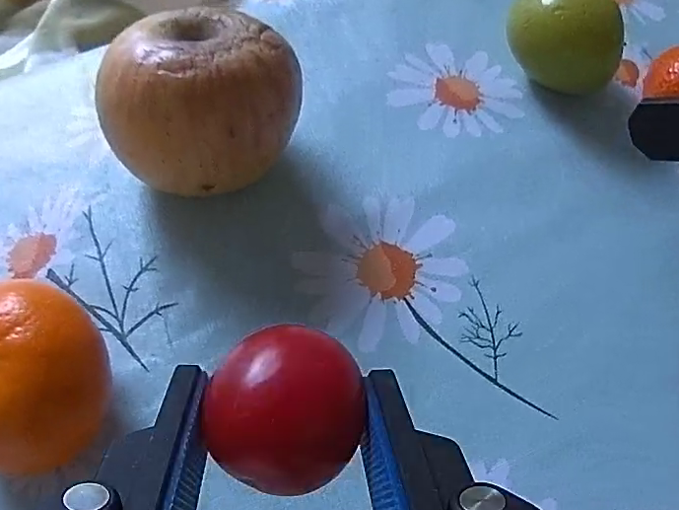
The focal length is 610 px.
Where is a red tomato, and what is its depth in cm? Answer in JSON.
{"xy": [283, 407], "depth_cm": 10.3}
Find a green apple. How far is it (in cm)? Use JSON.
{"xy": [567, 35], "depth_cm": 22.7}
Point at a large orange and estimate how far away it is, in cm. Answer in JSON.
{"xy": [20, 378], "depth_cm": 14.8}
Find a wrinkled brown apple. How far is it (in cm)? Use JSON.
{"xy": [199, 102], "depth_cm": 18.3}
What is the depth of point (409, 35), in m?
0.282
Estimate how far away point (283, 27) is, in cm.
28.7
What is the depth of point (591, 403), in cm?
18.3
